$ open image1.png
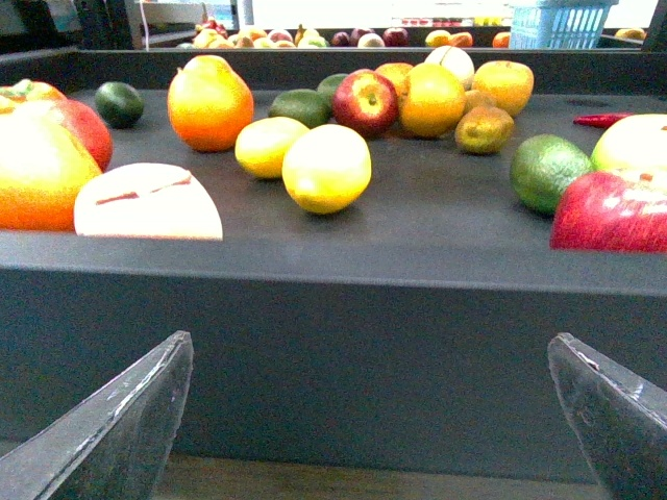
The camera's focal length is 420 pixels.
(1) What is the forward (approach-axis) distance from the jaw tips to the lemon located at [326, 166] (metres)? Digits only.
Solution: 0.237
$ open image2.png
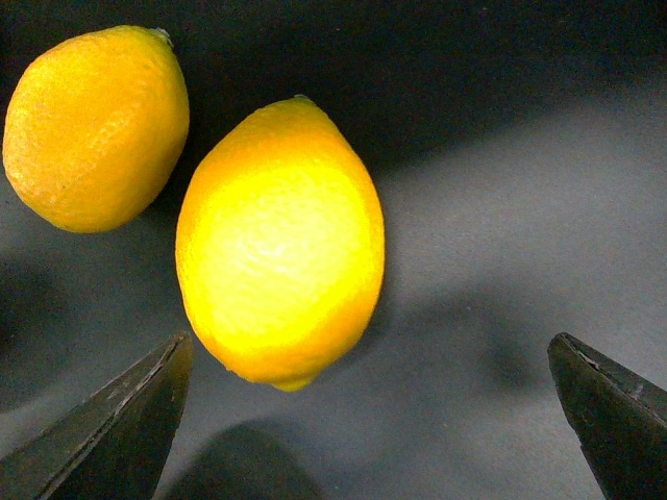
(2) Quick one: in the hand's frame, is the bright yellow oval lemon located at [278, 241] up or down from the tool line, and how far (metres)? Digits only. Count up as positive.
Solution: +0.021
